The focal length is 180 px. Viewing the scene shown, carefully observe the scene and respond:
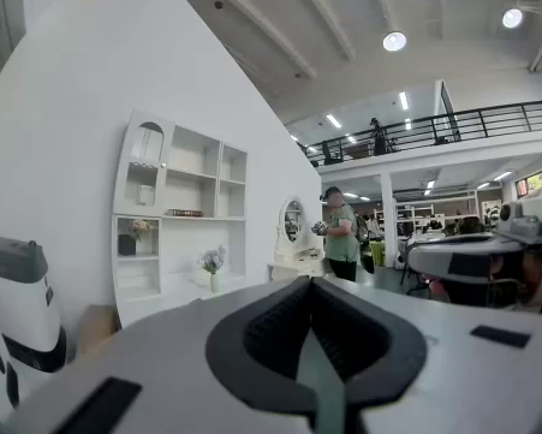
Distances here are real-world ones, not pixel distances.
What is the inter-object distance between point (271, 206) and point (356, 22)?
5.18 m

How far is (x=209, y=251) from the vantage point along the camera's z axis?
128.5 cm

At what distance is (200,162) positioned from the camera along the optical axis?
5.250ft

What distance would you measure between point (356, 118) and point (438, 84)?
2902 mm

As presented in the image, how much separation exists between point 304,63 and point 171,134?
17.769ft

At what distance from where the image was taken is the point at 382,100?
431.3 centimetres

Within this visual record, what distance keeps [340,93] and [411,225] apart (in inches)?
179.78

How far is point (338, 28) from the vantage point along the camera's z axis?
2975 millimetres

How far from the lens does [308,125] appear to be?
5964 millimetres

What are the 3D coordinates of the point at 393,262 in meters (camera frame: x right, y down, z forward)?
(2.881, 1.206, 3.751)

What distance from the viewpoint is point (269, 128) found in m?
2.27

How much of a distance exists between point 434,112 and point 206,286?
24.278 feet

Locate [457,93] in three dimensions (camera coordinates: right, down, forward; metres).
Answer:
(5.003, -3.322, 2.611)

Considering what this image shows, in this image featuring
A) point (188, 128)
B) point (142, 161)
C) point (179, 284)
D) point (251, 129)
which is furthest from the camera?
point (251, 129)

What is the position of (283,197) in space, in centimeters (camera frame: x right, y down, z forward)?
(15.9, -25.9, 245.9)

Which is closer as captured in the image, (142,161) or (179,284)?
(142,161)

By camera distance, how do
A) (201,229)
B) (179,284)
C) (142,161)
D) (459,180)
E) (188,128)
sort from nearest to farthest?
(142,161), (188,128), (179,284), (201,229), (459,180)

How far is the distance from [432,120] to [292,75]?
4528 millimetres

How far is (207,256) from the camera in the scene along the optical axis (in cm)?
125.5

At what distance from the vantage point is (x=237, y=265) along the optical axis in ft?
5.74

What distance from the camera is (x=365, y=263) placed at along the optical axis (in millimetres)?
2101

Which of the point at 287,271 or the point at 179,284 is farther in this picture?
the point at 287,271

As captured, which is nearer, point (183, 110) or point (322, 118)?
point (183, 110)
